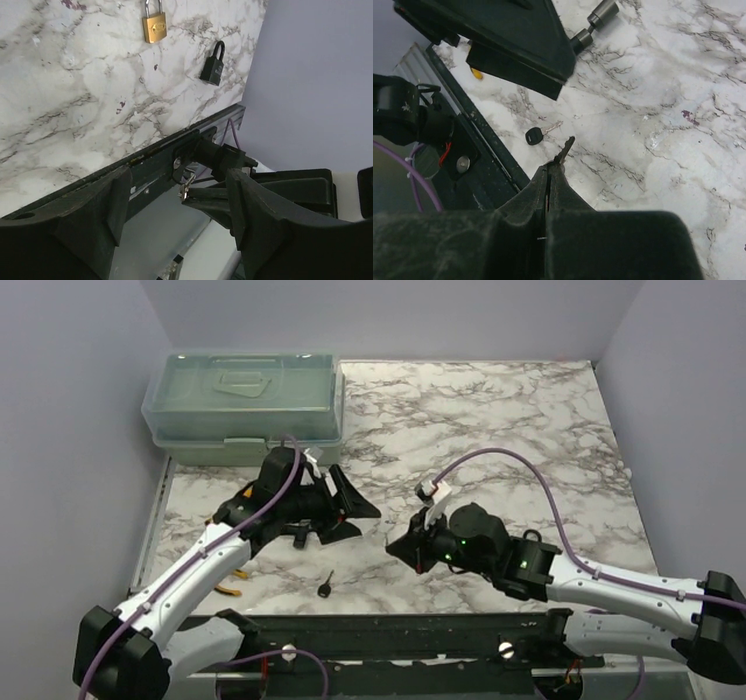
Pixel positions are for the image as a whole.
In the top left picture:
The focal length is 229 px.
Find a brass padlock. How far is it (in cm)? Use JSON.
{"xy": [154, 26], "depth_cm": 30.0}
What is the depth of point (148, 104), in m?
0.371
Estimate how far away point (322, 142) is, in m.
0.703
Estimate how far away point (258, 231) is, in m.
0.083
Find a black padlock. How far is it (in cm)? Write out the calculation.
Pixel: (213, 64)
Opposite edges: (208, 83), (222, 41)
Span in pixels = sqrt((222 - 208)^2 + (83 - 41)^2) = 44 px
True span ≈ 9.5 cm
Distance from the camera = focal length * true span / span in pixels = 229 * 9.5 / 44 = 49.4 cm
